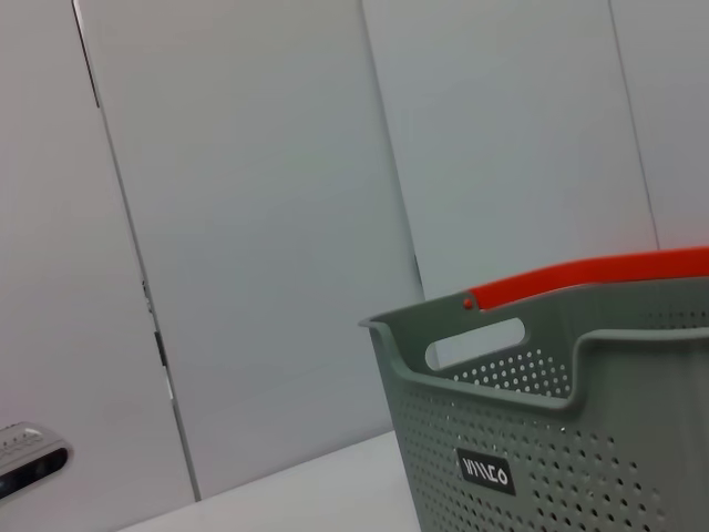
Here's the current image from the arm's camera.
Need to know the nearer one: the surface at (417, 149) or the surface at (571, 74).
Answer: surface at (571, 74)
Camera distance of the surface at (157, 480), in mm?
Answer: 804
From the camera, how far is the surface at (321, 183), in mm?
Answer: 902
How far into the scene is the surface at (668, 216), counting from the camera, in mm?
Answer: 579
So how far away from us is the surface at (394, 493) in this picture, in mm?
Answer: 688
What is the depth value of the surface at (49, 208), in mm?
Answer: 771
